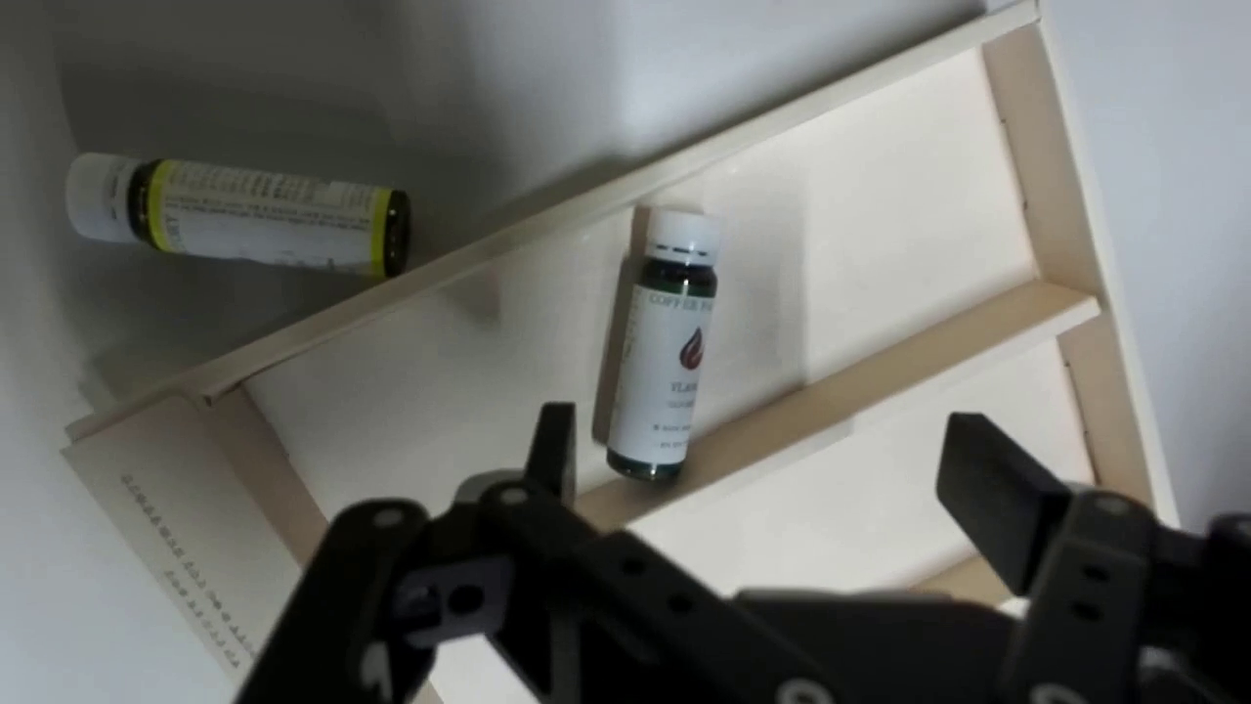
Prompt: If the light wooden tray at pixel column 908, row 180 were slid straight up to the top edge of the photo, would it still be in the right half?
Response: yes

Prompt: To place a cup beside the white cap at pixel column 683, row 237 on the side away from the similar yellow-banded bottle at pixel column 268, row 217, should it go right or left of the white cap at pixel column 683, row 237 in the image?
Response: right

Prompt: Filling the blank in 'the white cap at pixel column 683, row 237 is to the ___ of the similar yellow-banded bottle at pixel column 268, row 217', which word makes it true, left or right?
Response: right

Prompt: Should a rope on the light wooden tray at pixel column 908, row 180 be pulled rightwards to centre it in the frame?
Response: no

